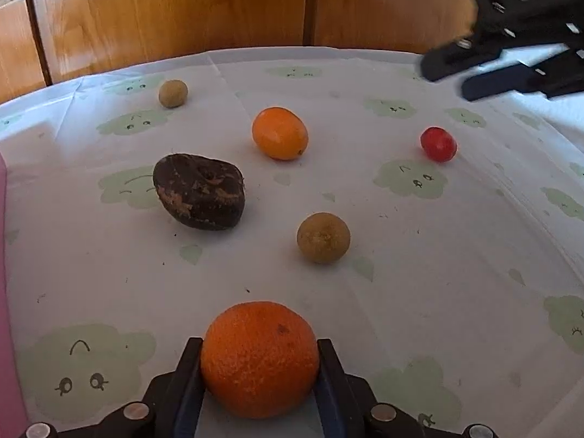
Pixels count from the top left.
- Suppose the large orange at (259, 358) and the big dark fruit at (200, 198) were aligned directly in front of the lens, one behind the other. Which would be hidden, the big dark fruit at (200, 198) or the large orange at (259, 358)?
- The big dark fruit
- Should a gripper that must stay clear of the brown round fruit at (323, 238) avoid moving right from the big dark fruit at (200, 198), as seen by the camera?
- Yes
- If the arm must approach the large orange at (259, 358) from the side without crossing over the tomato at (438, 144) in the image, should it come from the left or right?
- Left
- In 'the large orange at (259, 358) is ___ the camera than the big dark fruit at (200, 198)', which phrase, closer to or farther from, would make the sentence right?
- Closer to
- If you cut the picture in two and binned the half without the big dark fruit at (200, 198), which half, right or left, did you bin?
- Right
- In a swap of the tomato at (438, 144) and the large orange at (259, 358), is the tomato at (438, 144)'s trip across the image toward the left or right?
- Left
